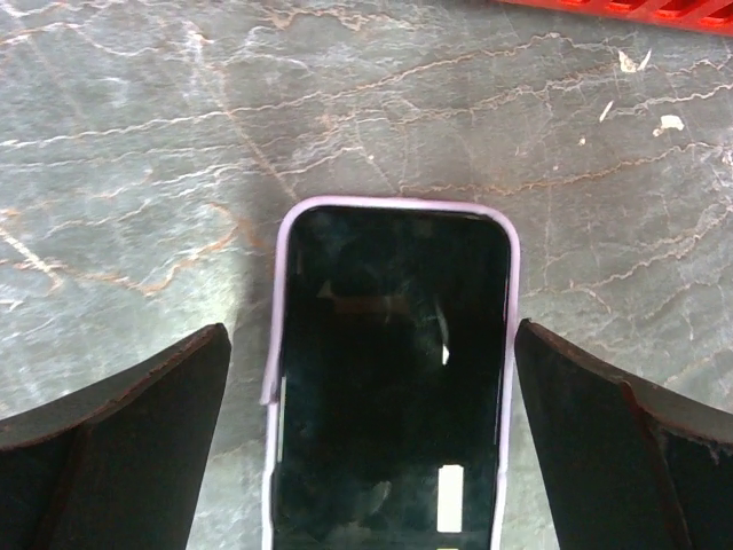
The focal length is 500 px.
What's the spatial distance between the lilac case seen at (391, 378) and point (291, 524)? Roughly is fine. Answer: About 5 cm apart.
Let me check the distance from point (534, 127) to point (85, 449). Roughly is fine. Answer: About 15 cm.
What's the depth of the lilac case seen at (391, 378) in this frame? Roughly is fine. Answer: About 15 cm from the camera.
